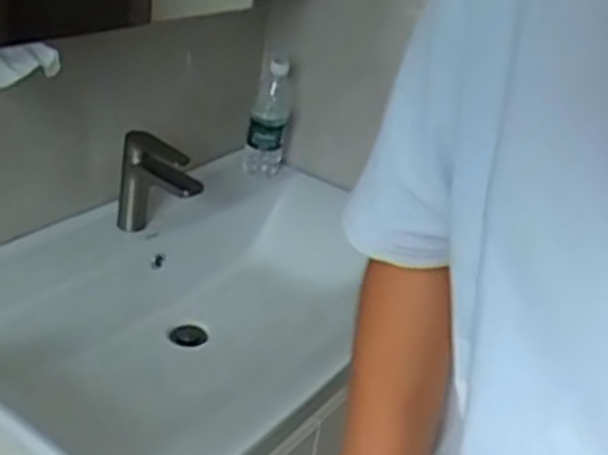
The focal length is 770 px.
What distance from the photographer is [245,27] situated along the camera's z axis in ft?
4.759

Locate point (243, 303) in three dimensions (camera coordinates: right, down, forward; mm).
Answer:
(-99, 124, 1252)

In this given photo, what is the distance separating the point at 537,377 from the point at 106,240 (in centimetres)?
95.1

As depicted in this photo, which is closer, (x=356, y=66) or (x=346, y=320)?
(x=346, y=320)

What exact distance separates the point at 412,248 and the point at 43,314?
2.402ft

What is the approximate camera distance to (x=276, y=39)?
1.329 metres

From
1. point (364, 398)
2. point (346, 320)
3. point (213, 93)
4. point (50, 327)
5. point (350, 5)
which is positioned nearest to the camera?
point (364, 398)

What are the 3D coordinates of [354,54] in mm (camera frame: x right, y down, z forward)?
(88, -302, 1346)

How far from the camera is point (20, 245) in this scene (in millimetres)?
1068

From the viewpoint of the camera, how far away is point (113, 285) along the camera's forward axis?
1134mm

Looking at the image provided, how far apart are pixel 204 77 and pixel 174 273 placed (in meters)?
0.392

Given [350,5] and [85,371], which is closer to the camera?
[85,371]

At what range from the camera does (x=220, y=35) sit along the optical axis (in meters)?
1.371

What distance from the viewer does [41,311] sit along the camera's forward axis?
3.400ft

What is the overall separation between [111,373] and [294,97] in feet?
1.869

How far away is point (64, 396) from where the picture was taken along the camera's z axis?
100.8cm

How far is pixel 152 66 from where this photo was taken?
4.026ft

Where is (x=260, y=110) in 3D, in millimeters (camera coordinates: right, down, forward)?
(-77, -205, 1347)

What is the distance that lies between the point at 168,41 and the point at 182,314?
0.436m

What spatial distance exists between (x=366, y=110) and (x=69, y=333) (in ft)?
2.173

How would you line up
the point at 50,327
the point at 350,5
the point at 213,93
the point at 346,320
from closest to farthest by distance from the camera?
the point at 50,327 < the point at 346,320 < the point at 350,5 < the point at 213,93

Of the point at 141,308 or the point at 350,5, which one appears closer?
the point at 141,308

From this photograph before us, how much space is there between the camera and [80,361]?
1.079 metres
